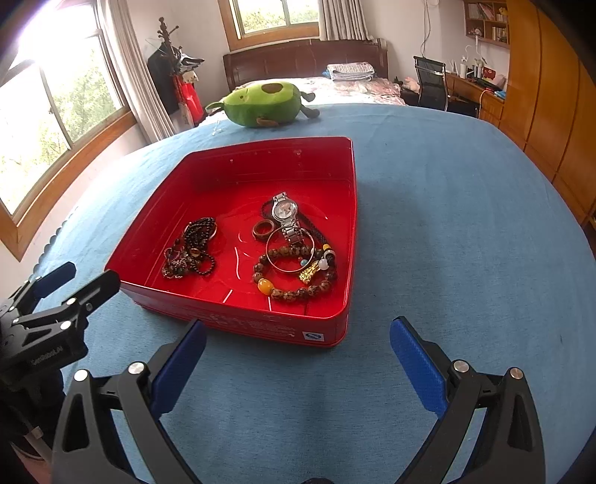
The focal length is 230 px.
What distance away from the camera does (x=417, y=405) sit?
13.6cm

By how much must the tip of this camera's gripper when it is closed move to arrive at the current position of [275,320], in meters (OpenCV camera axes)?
(-0.016, 0.006, 0.014)

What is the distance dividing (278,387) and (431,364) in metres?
0.136

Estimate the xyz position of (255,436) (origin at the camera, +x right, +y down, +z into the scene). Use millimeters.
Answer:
(-34, 148, 140)

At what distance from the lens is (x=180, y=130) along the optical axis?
189.0 centimetres

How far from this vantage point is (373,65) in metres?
1.738

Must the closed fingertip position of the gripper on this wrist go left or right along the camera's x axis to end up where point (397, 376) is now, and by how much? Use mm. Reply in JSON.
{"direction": "right", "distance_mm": 80}

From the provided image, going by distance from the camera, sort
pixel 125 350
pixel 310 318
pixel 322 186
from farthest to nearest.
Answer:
pixel 322 186 → pixel 125 350 → pixel 310 318

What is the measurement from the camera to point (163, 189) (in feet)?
0.883

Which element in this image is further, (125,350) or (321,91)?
(321,91)

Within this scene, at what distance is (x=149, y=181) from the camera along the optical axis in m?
0.429

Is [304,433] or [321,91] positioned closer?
[304,433]

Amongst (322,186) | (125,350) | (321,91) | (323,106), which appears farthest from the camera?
(321,91)

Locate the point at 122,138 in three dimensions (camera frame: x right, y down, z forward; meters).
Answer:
(-1.420, -0.942, 1.269)

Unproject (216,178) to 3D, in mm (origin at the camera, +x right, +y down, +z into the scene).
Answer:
(-129, -121, 334)

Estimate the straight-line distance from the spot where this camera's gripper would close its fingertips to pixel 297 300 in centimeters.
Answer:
8.0

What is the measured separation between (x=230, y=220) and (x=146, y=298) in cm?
15.0

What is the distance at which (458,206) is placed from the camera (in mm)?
250

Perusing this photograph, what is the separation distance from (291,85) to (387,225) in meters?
0.425

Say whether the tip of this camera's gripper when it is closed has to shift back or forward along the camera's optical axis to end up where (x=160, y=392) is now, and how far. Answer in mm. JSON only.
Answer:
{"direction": "back", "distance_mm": 71}

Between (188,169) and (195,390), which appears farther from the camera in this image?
(188,169)

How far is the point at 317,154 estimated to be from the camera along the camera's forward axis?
28.0cm

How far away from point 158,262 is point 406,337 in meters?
0.296

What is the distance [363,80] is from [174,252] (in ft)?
7.464

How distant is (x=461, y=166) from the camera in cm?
30.1

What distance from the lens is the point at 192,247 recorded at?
10.13 inches

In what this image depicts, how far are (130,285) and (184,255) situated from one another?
0.317 ft
